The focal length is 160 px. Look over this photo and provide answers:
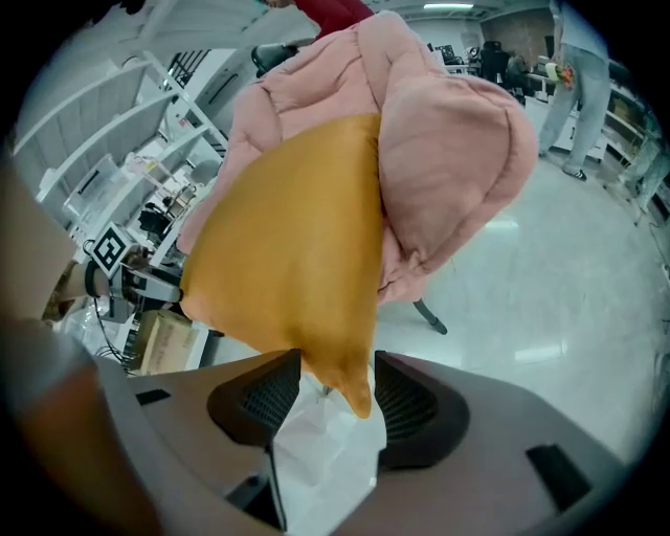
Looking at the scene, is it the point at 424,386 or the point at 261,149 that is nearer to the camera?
the point at 424,386

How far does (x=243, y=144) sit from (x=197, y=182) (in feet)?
3.168

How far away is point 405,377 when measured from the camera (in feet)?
0.206

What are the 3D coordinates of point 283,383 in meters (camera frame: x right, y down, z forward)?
(-0.030, 0.065, 0.080)

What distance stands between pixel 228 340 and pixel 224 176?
1.004 m

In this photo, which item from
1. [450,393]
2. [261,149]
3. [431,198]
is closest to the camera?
[450,393]

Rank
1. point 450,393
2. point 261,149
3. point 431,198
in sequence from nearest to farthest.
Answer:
point 450,393 → point 431,198 → point 261,149

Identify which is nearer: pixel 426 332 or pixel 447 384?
pixel 447 384

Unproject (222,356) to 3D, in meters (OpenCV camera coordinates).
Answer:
(-0.751, 0.557, 0.857)

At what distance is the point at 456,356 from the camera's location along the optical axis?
0.442m

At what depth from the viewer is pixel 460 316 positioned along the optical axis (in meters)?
0.500

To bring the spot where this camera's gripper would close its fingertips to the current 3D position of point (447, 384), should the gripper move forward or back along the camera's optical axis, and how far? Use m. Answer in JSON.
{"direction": "back", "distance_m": 0.058}

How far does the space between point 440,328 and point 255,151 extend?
889 millimetres

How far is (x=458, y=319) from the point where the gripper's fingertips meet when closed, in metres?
0.627

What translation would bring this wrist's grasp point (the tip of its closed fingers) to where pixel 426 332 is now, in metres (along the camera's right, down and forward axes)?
(0.352, 0.168, 0.417)

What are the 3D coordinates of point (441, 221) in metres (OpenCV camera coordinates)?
(0.074, -0.036, 0.094)

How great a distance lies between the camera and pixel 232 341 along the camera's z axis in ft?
2.951

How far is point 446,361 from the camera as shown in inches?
17.64

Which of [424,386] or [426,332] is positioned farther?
[426,332]

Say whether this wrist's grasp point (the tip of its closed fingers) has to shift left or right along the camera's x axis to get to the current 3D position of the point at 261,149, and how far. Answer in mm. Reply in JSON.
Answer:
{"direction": "left", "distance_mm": 249}

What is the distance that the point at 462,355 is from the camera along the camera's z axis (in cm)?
43.6

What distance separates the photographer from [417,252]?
0.132m

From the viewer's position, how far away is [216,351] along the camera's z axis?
2.921 ft

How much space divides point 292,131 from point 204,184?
1.038 meters

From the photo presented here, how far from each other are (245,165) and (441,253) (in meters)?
0.562

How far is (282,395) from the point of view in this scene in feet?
0.255

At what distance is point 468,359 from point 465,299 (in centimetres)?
22.9
